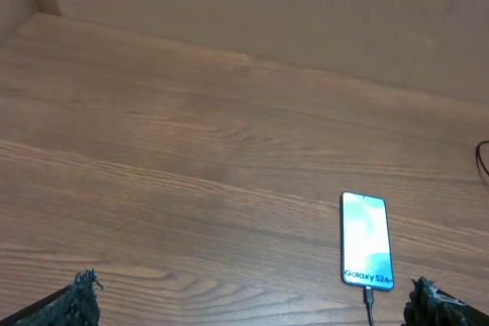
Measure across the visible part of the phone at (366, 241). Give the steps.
Actual size ≈ 7.6 cm
Edges: (341, 241), (389, 241)
Size in pixels = 389 - 341 = 48 px
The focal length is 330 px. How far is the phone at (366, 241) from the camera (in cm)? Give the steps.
Distance = focal length * actual size / size in pixels = 330 * 7.6 / 48 = 52.2 cm
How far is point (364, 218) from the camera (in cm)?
52.8
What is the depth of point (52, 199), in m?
0.48
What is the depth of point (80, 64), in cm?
65.6
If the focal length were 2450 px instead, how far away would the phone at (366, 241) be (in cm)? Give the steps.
Distance = focal length * actual size / size in pixels = 2450 * 7.6 / 48 = 387.9 cm
